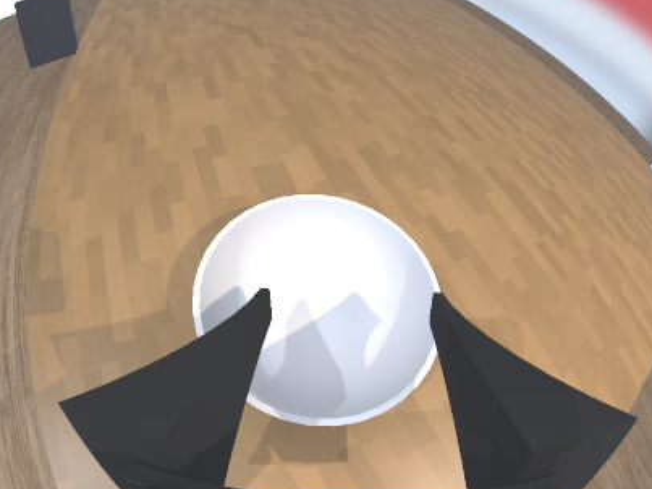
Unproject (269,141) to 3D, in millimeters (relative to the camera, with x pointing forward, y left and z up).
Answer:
(242, 44, 77)

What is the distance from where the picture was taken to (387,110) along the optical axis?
11.51 inches

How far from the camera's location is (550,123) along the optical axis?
0.362 meters

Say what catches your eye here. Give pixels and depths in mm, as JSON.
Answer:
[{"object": "bowl", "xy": [324, 306], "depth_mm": 173}]

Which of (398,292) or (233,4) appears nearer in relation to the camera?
(398,292)

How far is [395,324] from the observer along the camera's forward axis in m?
0.166

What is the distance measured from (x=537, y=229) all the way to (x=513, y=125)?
0.163 metres

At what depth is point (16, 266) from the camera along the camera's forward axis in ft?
2.521

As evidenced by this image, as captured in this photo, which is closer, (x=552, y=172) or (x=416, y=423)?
(x=416, y=423)

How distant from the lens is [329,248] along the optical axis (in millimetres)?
187

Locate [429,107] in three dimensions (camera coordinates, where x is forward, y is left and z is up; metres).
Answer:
(0.311, -0.106, 0.140)

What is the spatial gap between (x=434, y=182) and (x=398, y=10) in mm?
483

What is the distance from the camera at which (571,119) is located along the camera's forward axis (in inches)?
15.62

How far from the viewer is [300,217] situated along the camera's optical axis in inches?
7.11

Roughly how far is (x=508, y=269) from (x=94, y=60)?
18.49 inches

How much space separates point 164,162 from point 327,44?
0.871ft

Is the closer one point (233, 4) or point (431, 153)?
point (431, 153)

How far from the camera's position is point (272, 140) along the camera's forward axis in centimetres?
24.4
